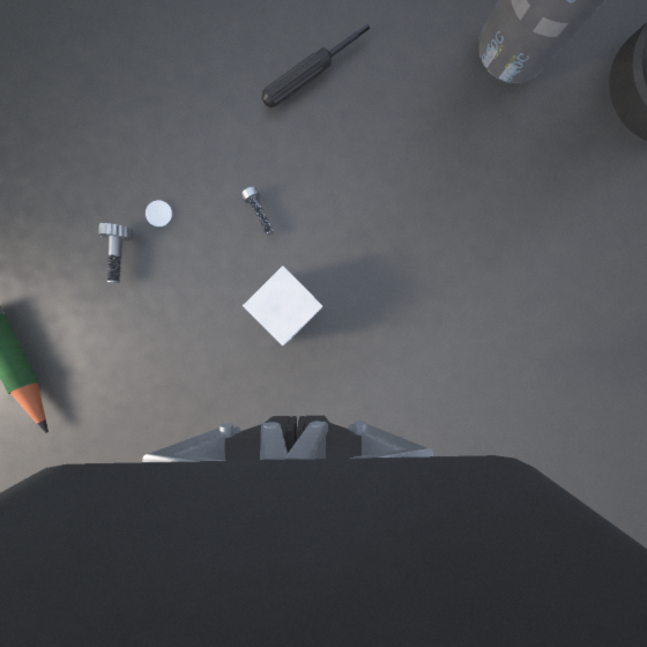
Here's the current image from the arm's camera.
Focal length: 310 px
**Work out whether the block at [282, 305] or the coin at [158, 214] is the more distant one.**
coin

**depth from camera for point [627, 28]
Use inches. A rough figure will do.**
9

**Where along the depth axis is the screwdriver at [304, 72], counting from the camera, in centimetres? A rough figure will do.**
21

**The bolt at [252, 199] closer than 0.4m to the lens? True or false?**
true

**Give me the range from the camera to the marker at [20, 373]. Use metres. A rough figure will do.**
0.21

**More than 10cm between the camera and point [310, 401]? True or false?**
true

